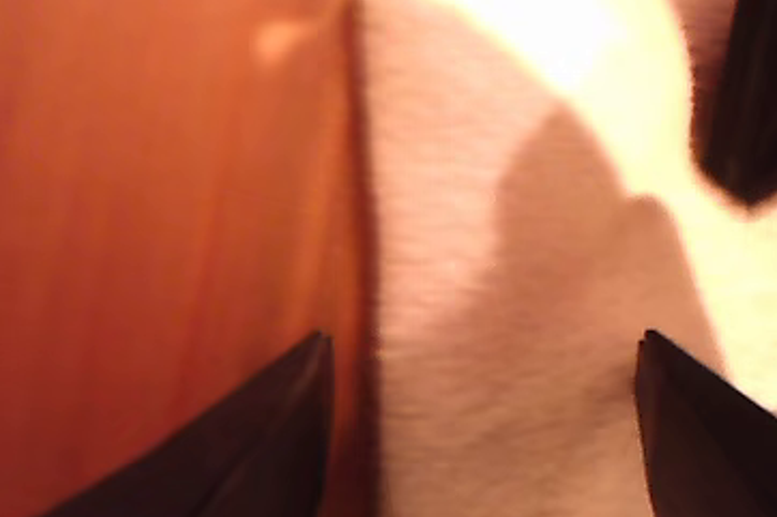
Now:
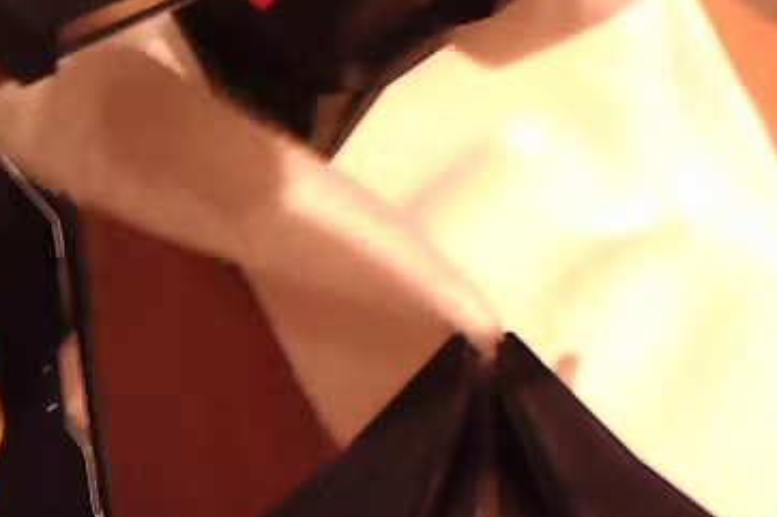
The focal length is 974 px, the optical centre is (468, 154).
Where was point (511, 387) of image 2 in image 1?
on the gripper
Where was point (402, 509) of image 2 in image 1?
on the gripper
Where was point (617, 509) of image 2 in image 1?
on the gripper
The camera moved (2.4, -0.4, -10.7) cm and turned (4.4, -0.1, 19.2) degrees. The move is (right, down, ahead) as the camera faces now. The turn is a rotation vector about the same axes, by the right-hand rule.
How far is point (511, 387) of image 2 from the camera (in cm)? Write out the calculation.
Match in image 1: it moves with the camera, so can't triangulate
Depth by eye ≈ 11.1 cm
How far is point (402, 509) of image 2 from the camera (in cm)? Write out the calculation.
Match in image 1: it moves with the camera, so can't triangulate
Depth by eye ≈ 8.5 cm
